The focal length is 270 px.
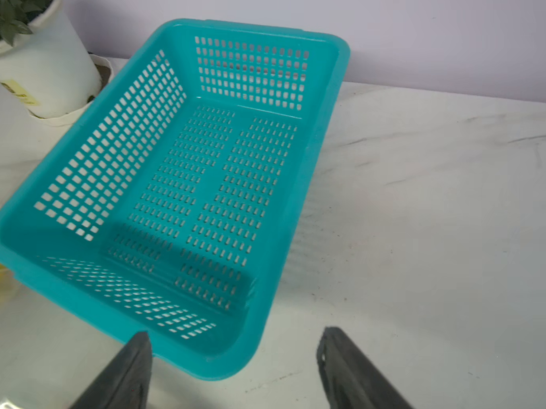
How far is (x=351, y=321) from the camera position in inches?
11.11

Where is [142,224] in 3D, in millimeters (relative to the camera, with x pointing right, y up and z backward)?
(-170, -24, -327)

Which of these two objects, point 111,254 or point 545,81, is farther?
point 545,81

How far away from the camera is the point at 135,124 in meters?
0.335

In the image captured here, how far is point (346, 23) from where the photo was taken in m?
0.401

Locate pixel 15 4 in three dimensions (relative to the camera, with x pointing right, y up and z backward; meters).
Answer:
(-0.318, 0.231, -0.278)

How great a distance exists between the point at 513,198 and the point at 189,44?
0.445 metres

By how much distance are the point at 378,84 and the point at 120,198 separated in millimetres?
436

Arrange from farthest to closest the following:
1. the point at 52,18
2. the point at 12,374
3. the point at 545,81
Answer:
1. the point at 545,81
2. the point at 52,18
3. the point at 12,374

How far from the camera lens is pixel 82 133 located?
27.1 centimetres

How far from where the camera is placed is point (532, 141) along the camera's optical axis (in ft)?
1.248

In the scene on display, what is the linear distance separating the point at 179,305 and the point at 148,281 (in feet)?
0.173

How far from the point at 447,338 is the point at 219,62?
1.329ft

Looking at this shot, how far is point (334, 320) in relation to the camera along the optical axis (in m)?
0.282

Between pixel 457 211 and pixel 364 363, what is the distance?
31.5 cm

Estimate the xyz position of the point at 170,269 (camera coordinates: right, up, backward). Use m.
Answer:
(-0.122, -0.070, -0.302)

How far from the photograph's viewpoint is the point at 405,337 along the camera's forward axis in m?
0.277

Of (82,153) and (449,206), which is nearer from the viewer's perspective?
(82,153)

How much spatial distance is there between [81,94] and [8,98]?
8.00 inches

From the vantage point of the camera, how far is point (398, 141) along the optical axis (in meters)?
0.384

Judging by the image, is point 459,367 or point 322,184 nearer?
point 459,367

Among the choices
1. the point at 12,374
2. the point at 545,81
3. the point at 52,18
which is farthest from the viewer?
the point at 545,81

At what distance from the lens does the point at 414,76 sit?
0.444 metres
